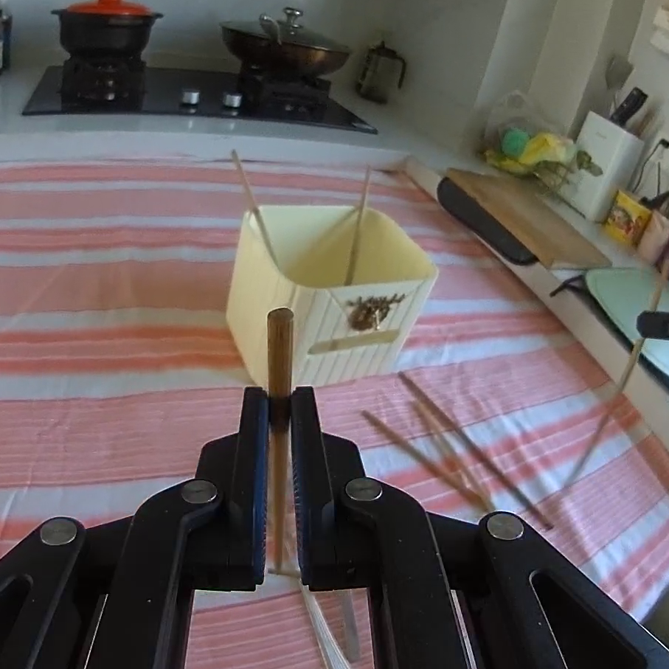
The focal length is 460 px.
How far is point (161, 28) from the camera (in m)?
1.104
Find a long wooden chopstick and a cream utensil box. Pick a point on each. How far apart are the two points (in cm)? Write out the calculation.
Long wooden chopstick: pixel (439, 414), depth ≈ 42.5 cm
Cream utensil box: pixel (349, 330), depth ≈ 38.7 cm
Offset across the image ≈ 13.6 cm
Depth offset = 42.5 - 38.7 = 3.8 cm
Distance = sqrt(offset across the image^2 + depth offset^2) = sqrt(13.6^2 + 3.8^2) = 14.1 cm
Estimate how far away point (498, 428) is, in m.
0.423
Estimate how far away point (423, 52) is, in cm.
114.3
